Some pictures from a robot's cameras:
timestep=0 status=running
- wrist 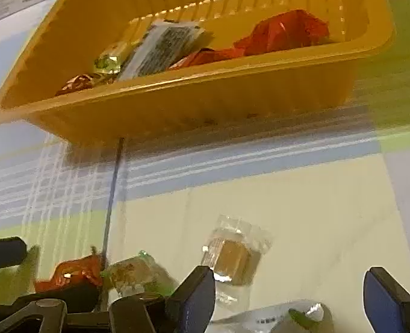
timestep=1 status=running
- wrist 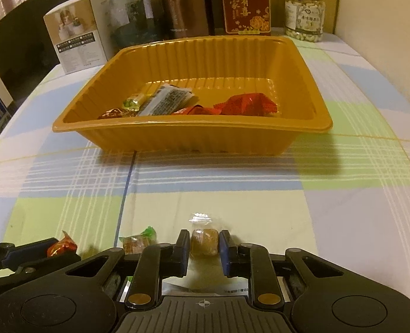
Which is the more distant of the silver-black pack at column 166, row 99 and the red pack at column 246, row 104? the silver-black pack
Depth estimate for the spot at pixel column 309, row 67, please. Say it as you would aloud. thirty-four centimetres
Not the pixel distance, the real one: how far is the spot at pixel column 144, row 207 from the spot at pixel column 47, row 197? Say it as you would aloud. fourteen centimetres
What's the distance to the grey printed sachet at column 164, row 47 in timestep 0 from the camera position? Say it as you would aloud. thirty-four centimetres
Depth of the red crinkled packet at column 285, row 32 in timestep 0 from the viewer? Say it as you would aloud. twenty-eight centimetres
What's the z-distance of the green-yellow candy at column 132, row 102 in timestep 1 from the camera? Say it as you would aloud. twenty-nine centimetres
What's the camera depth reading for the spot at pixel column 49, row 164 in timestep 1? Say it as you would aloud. twenty-five centimetres
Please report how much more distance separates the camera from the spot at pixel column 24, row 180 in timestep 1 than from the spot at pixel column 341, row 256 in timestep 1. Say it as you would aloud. ten centimetres
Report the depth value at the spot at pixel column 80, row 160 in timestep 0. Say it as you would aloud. thirty-three centimetres
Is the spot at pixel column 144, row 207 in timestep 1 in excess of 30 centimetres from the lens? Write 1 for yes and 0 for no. 0
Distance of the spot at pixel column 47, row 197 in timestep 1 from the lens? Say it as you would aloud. twenty-two centimetres
